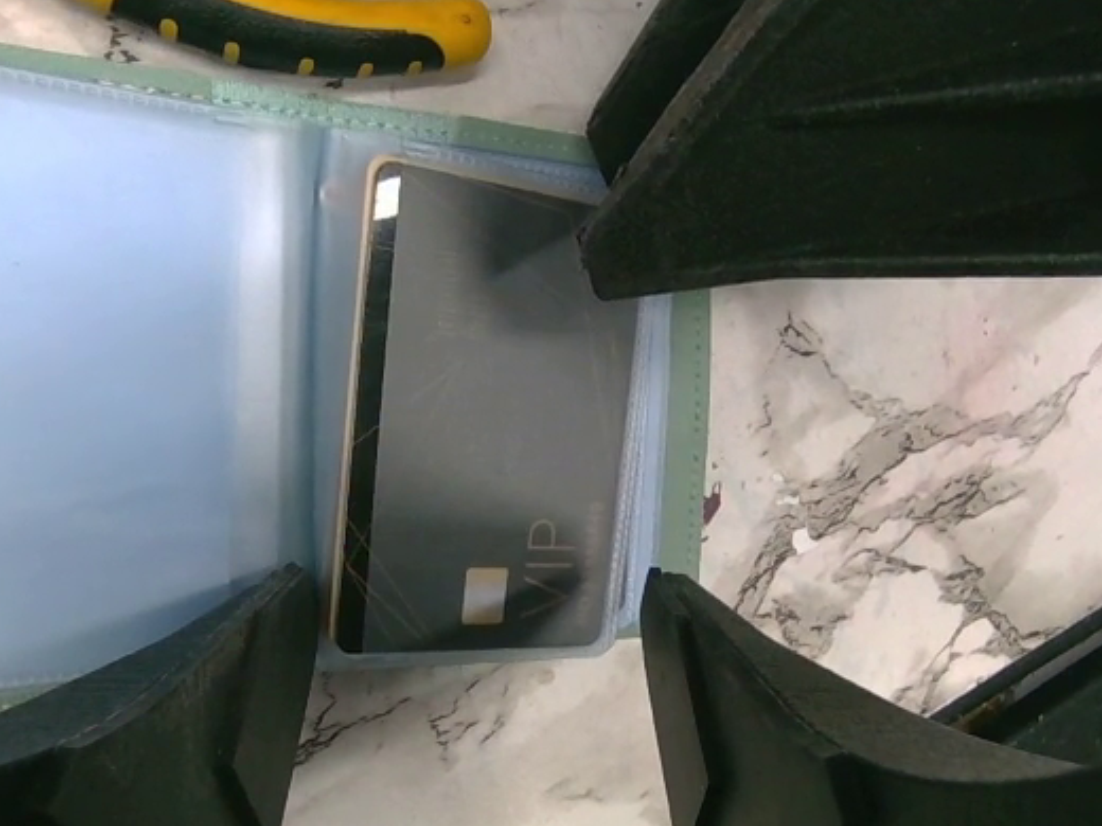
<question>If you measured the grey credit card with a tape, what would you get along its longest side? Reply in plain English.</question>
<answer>Maybe 86 mm.</answer>
